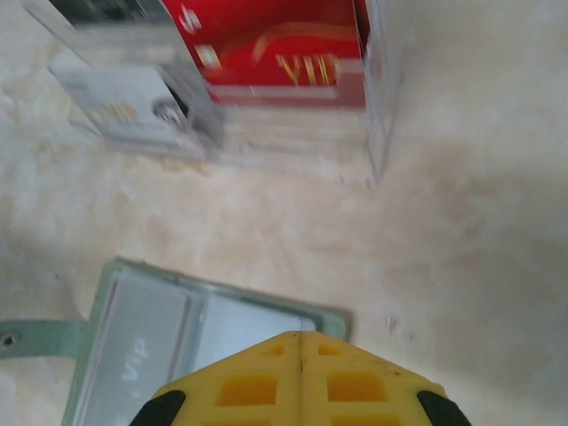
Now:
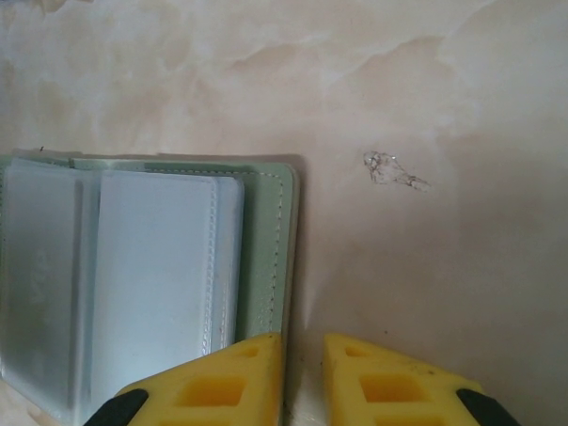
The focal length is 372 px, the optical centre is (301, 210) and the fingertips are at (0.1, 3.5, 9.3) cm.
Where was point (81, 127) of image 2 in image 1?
[184, 254]
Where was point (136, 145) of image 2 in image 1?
[230, 277]
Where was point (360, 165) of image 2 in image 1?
[384, 324]
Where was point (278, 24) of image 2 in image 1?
[341, 233]
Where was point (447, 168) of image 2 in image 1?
[430, 334]
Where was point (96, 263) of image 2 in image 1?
[194, 358]
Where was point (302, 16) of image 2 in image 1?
[356, 232]
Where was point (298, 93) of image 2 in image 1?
[350, 274]
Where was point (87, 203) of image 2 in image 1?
[193, 314]
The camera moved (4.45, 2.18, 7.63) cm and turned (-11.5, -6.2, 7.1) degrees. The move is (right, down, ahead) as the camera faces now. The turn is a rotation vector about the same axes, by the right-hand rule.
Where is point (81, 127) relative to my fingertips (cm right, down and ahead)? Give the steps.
Match in image 1: (184, 254)
Lens distortion: small
Without the rotation = (184, 254) rotated by (11.5, 6.2, -7.1) degrees = (229, 190)
Disparity in x = 229 - 81 = 148 px
Pixels from centre = 229 - 301 = -72 px
Depth = (focal length * move right - pixels from centre * move ahead) / disparity = (372 * 4.45 - (-72) * 7.63) / 148 = (1655.4 - (-549.36)) / 148 = 2204.76 / 148 = 14.9 cm
Right of the camera = (x - centre x) * depth / focal length = (81 - 301) * 14.9 / 372 = -8.8 cm
Down from the camera = (y - centre y) * depth / focal length = (127 - 210) * 14.9 / 372 = -3.3 cm
From the fingertips = (right, down, depth) - fingertips = (-8.8, -3.3, 14.9) - (0.1, 3.5, 9.3) = (-8.9, -6.8, 5.6) cm
Between the fingers? no
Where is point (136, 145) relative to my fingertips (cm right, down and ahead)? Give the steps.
Match in image 1: (230, 277)
Lens distortion: small
Without the rotation = (230, 277) rotated by (11.5, 6.2, -7.1) degrees = (276, 207)
Disparity in x = 276 - 136 = 140 px
Pixels from centre = 276 - 301 = -25 px
Depth = (focal length * move right - pixels from centre * move ahead) / disparity = (372 * 4.45 - (-25) * 7.63) / 140 = (1655.4 - (-190.75)) / 140 = 1846.15 / 140 = 13.2 cm
Right of the camera = (x - centre x) * depth / focal length = (136 - 301) * 13.2 / 372 = -5.9 cm
Down from the camera = (y - centre y) * depth / focal length = (145 - 210) * 13.2 / 372 = -2.3 cm
From the fingertips = (right, down, depth) - fingertips = (-5.9, -2.3, 13.2) - (0.1, 3.5, 9.3) = (-6.0, -5.8, 3.9) cm
Between the fingers? no
